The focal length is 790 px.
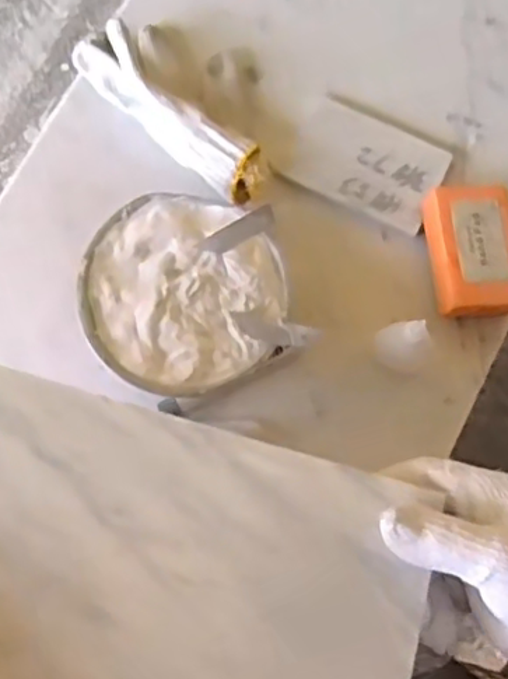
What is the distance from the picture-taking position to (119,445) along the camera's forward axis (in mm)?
398

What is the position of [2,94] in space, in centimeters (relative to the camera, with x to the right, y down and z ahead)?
(-20.5, -19.8, 65.4)

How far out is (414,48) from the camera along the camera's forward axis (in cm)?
66.3

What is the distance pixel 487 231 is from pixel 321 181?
0.131 m

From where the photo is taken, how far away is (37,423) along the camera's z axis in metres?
0.401

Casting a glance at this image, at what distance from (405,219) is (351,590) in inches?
12.95

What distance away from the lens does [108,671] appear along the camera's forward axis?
355 mm

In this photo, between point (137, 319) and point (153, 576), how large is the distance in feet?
0.720

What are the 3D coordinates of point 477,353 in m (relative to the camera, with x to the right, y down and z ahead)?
(0.169, 0.011, 0.596)

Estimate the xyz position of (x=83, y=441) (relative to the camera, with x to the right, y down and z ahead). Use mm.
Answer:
(-87, 52, 399)

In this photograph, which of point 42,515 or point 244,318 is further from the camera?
point 244,318

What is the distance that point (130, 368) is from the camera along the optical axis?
0.543m

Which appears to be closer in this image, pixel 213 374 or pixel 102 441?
pixel 102 441

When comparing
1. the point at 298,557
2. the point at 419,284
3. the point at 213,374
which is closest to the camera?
the point at 298,557

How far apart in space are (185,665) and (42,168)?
0.417 metres

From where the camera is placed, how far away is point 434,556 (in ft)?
1.202

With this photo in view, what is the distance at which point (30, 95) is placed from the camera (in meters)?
0.656

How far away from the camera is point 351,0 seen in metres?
0.667

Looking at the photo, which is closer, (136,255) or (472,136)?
(136,255)

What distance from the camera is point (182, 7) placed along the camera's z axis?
671 mm

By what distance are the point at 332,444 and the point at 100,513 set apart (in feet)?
0.767

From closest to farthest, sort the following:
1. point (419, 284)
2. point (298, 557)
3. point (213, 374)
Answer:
1. point (298, 557)
2. point (213, 374)
3. point (419, 284)

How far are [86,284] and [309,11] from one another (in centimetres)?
30.1
